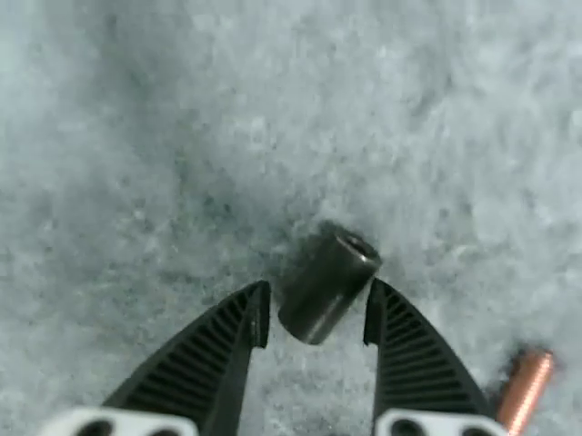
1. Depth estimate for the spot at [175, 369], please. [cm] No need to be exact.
Maybe 9 cm.
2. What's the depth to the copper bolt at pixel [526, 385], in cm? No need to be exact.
It's 13 cm away.
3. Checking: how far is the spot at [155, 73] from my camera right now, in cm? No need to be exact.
Looks like 15 cm.
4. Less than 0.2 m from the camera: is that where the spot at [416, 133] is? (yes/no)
Yes.
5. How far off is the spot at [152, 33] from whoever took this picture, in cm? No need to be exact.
The camera is 15 cm from the spot at [152, 33].
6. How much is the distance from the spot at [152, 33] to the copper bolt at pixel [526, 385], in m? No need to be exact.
Best guess: 0.17 m.
